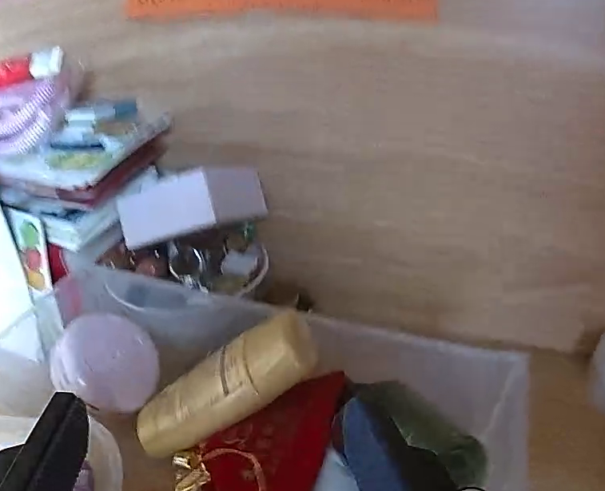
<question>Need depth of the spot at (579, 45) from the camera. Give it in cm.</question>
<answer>24 centimetres</answer>
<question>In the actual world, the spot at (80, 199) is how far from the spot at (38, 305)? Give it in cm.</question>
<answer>7 centimetres</answer>
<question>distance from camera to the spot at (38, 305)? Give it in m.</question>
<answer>0.24 metres</answer>
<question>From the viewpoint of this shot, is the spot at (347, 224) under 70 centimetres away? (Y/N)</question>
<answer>Y</answer>
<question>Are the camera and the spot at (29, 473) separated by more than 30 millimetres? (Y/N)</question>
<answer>Y</answer>
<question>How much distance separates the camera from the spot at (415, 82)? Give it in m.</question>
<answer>0.28 metres</answer>
